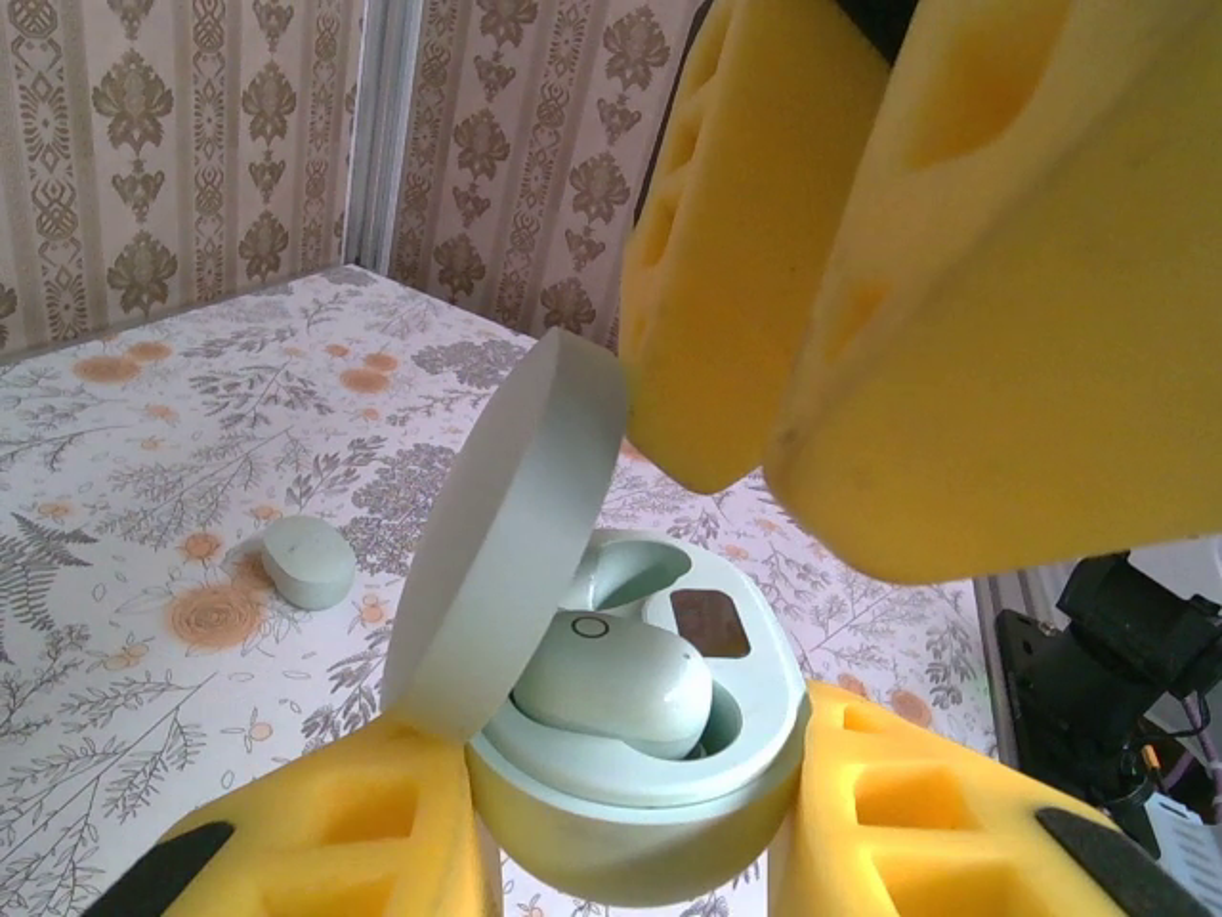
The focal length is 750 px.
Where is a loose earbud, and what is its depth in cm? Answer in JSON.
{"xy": [308, 558], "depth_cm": 40.1}
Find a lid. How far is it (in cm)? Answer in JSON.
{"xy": [506, 537], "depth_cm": 6.6}
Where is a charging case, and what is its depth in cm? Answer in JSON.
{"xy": [640, 849], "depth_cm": 6.8}
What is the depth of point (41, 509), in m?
0.410
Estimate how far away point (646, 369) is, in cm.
8.6
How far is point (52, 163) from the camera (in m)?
0.525
